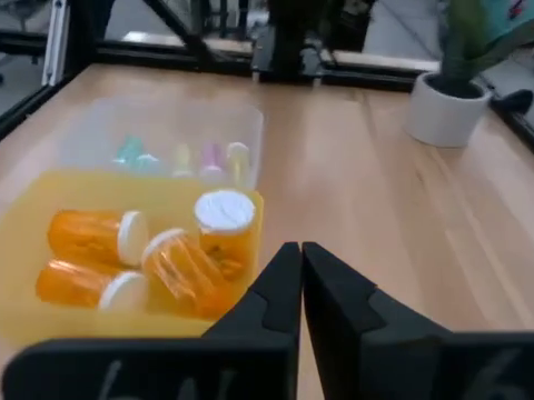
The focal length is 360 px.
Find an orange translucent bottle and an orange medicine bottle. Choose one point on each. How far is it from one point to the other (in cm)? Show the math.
Orange translucent bottle: pixel (177, 262), depth ≈ 27.2 cm
Orange medicine bottle: pixel (224, 209), depth ≈ 28.0 cm
Offset across the image ≈ 5.3 cm
Depth offset = 28.0 - 27.2 = 0.8 cm
Total distance = √(offset across the image² + depth offset²) = √(5.3² + 0.8²) = 5.4 cm
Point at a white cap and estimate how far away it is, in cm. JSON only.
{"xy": [125, 295], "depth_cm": 24.4}
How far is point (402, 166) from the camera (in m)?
0.47
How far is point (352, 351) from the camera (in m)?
0.07
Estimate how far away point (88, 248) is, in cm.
28.4
